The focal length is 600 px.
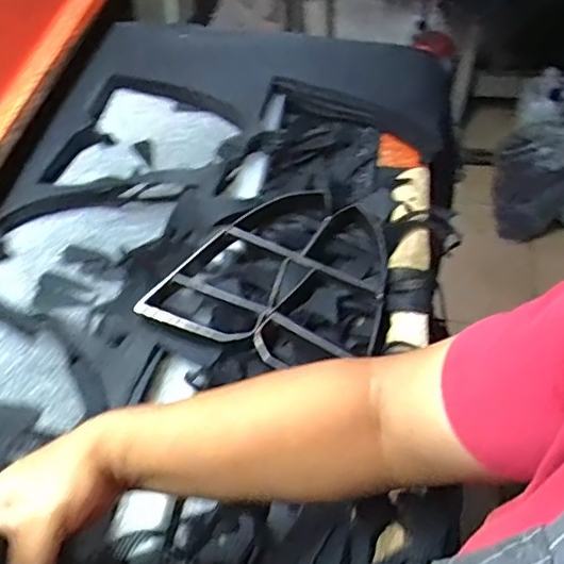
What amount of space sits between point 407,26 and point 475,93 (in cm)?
33.8

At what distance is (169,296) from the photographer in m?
0.616

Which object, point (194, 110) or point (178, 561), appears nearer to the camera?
point (178, 561)

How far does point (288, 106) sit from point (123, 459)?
0.614 meters

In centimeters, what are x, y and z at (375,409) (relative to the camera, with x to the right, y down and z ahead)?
(6.1, 8.3, 39.6)

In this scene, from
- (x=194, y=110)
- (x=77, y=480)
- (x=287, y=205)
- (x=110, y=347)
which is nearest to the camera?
(x=77, y=480)

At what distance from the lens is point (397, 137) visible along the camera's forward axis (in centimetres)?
81.1

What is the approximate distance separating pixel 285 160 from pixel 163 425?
49.3cm

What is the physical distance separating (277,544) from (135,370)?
0.668 ft

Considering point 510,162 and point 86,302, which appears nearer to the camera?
point 86,302

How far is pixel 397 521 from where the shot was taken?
0.477 metres

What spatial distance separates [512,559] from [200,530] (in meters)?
0.331

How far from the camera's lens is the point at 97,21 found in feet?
2.861

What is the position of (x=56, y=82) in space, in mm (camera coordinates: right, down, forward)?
(-298, -264, 799)

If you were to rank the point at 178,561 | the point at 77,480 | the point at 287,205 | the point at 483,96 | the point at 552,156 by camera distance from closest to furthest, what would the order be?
the point at 77,480 → the point at 178,561 → the point at 287,205 → the point at 552,156 → the point at 483,96

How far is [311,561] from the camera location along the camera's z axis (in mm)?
474

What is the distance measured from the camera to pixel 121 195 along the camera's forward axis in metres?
0.742

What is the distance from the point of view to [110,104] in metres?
0.850

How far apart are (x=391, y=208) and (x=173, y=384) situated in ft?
1.030

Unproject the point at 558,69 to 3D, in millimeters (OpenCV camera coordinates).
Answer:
(818, -629, 1790)

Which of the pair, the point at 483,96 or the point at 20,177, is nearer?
the point at 20,177

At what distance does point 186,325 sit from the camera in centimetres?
58.4

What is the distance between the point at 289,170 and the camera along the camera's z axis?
81.4cm
